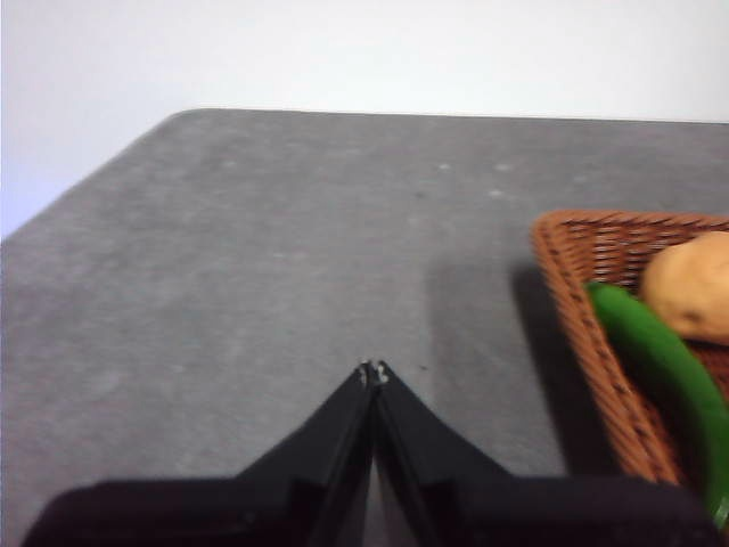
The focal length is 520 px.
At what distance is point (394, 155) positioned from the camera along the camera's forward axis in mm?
616

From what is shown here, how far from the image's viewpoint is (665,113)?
2.454 feet

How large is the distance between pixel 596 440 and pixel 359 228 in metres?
0.262

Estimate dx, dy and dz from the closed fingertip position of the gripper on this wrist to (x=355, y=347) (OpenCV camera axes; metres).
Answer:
(-0.011, 0.019, 0.193)

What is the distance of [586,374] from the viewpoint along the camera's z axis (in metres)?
0.230

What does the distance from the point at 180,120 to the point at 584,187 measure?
1.754 ft

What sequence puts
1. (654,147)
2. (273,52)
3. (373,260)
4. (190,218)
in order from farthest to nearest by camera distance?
(273,52), (654,147), (190,218), (373,260)

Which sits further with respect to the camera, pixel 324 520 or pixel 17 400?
pixel 17 400

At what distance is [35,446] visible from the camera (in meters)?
0.260

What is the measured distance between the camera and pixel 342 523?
0.279 ft

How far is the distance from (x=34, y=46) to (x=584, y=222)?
2.441 ft

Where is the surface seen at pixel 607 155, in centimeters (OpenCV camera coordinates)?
(28.4, -14.4, 62.8)

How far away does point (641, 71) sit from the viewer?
71.5cm

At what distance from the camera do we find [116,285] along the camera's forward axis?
0.378 m

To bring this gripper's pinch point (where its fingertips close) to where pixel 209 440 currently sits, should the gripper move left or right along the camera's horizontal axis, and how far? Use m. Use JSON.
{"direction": "left", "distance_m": 0.083}

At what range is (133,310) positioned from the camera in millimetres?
353

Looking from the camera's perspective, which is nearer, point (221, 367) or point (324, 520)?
point (324, 520)

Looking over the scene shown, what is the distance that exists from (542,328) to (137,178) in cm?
43.4

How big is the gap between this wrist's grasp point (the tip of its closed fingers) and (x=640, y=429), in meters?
0.133

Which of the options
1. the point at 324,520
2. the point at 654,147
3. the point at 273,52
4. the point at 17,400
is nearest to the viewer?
the point at 324,520

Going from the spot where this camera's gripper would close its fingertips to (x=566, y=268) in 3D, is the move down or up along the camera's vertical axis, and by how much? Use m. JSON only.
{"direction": "up", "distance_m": 0.030}

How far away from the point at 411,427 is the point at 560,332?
0.274m

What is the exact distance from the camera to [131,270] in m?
0.395

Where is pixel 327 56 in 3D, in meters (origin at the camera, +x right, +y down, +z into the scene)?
(-0.062, -0.297, 0.707)

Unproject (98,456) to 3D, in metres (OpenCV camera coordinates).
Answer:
(-0.135, 0.089, 0.255)

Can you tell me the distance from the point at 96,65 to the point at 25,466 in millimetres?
634

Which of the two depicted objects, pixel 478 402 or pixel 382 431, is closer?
pixel 382 431
